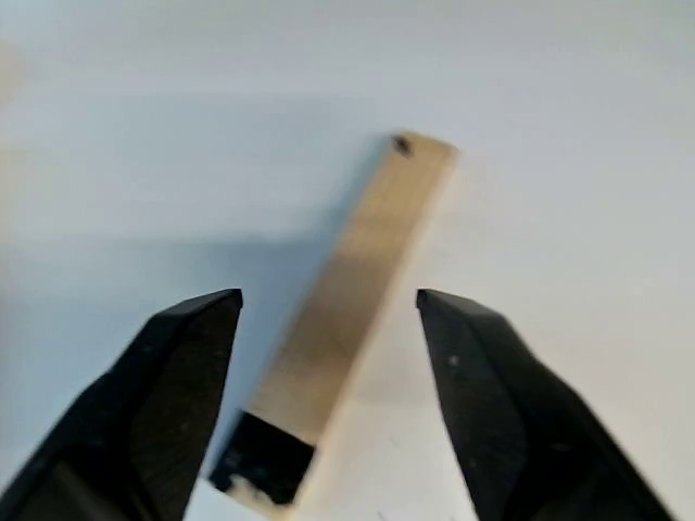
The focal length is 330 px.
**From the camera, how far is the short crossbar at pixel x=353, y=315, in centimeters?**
I'd say 11 centimeters.

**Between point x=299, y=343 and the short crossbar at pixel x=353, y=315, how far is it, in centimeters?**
Roughly 2 centimeters in a straight line.

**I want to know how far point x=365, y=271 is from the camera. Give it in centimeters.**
Roughly 12 centimeters from the viewpoint.

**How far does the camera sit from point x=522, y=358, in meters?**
It's 0.06 meters away.

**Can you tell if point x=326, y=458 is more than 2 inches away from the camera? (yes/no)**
yes

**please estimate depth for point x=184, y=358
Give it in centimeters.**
Roughly 7 centimeters.

